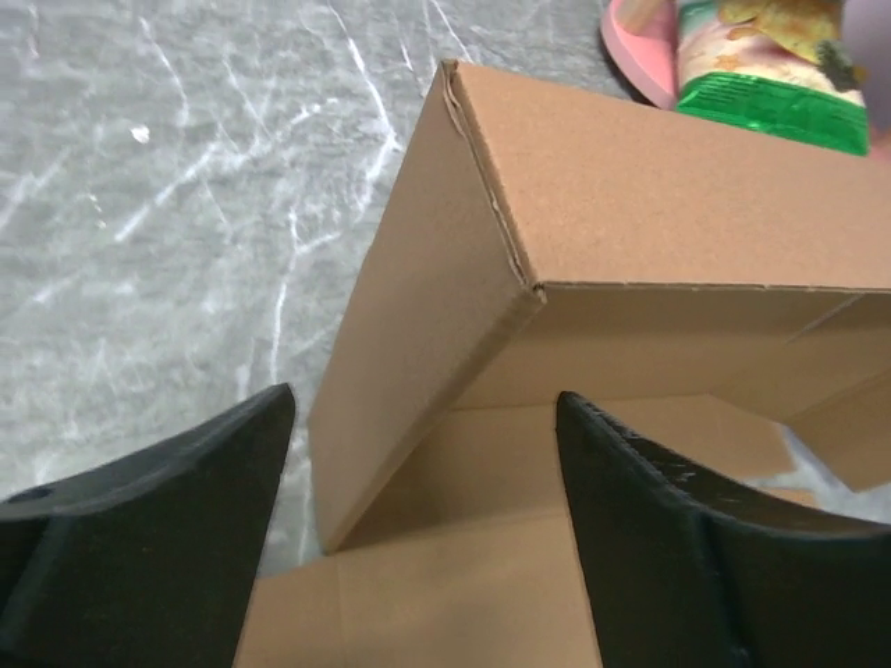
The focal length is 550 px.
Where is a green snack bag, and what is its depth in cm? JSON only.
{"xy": [766, 66], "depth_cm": 43.3}
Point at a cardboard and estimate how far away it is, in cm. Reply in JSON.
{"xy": [657, 263], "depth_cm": 10.0}
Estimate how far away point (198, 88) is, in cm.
31.2
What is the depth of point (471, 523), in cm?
25.9
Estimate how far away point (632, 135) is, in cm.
12.1
